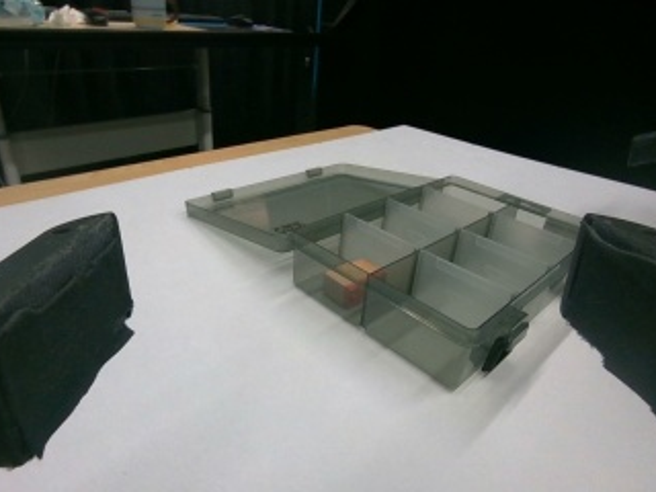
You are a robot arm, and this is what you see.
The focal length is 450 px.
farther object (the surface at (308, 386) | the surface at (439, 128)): the surface at (439, 128)
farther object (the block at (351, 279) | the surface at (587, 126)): the surface at (587, 126)
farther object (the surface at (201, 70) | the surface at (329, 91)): the surface at (201, 70)
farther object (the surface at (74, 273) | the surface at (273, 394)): the surface at (273, 394)
